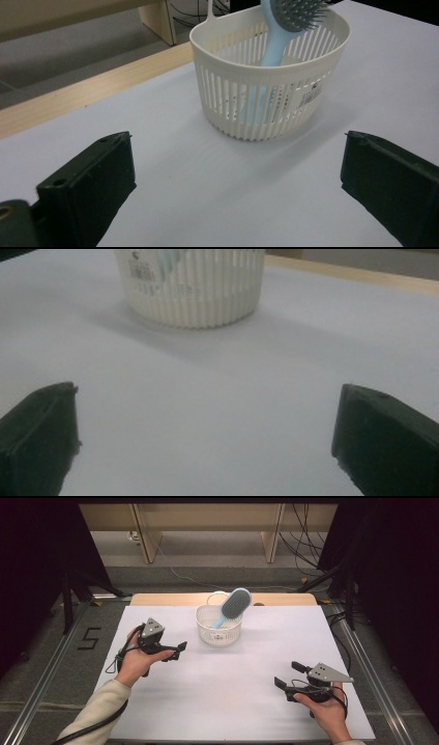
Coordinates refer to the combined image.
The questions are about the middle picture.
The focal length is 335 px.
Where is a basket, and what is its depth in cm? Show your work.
Position in the image: (192, 263)
Edge pixels: (117, 261), (263, 261)
Span in the image = 263 - 117 = 146 px
Physical span ≈ 13.7 cm
Depth = focal length · physical span / span in the image = 335 · 13.7 / 146 = 31.4 cm
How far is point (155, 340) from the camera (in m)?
0.307
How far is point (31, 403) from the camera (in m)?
0.083
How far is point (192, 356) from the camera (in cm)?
28.2
